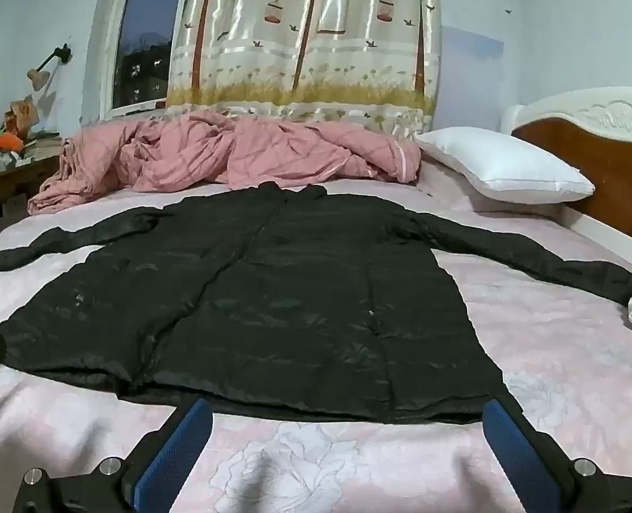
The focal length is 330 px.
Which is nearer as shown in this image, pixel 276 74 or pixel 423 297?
pixel 423 297

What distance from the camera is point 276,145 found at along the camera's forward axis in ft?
3.808

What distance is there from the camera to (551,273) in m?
0.439

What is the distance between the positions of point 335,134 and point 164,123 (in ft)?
2.286

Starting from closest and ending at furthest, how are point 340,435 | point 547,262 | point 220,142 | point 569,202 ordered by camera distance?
1. point 340,435
2. point 547,262
3. point 569,202
4. point 220,142

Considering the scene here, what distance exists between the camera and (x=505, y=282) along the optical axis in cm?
41.4

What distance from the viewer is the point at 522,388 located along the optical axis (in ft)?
0.675

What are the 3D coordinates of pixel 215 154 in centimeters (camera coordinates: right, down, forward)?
(-36.7, -37.6, 110.9)

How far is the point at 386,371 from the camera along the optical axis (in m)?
0.218

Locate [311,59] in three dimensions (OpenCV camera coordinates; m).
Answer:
(-0.040, -0.870, 1.248)

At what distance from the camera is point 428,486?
0.135 metres

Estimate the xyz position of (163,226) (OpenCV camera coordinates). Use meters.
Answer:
(-0.300, -0.066, 0.593)

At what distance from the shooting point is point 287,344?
245mm

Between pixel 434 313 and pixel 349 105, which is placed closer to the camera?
pixel 434 313

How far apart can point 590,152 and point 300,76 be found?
3.842 feet

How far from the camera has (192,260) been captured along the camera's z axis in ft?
1.429

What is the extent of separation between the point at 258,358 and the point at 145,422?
0.097 metres

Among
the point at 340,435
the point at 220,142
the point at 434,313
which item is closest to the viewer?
the point at 340,435

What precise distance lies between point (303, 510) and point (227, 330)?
0.531 ft

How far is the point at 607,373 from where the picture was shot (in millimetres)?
206

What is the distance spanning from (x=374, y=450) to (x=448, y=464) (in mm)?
45

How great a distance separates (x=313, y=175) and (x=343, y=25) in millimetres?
724

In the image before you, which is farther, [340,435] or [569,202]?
[569,202]
